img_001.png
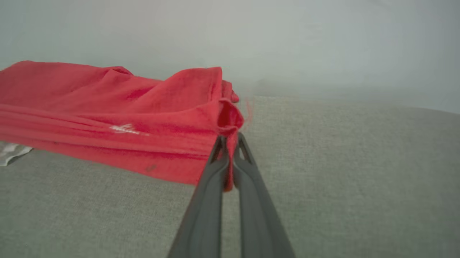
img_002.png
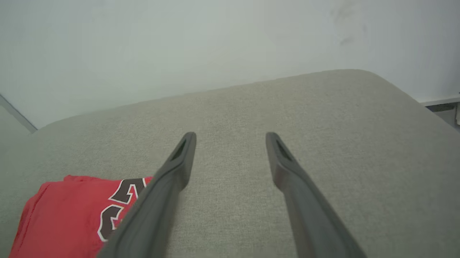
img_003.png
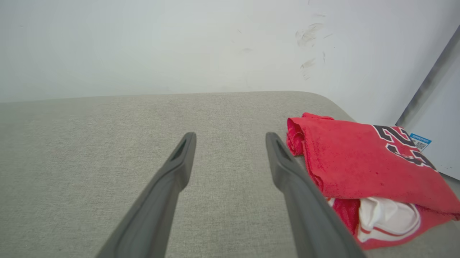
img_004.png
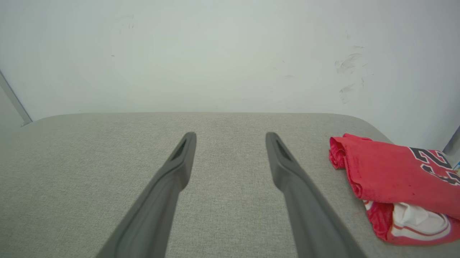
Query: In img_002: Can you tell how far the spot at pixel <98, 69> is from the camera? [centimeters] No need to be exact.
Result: 66
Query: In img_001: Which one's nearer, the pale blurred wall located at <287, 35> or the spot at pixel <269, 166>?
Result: spot at pixel <269, 166>
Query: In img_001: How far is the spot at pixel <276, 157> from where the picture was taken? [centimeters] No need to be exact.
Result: 18
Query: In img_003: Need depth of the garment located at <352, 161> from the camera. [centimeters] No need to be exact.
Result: 22
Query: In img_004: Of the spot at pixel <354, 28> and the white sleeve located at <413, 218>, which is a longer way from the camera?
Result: spot at pixel <354, 28>
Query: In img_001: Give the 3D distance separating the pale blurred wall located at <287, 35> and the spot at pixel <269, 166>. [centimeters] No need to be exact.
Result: 23
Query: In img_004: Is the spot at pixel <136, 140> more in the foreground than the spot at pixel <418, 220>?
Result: no
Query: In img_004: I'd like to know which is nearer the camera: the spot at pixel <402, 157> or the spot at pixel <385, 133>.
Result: spot at pixel <402, 157>
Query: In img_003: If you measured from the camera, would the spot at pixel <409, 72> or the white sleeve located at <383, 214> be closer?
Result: white sleeve located at <383, 214>
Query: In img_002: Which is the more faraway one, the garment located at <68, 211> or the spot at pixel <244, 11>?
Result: spot at pixel <244, 11>
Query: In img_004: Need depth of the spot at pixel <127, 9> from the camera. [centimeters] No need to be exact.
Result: 57
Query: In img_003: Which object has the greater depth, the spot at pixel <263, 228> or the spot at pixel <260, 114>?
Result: spot at pixel <260, 114>
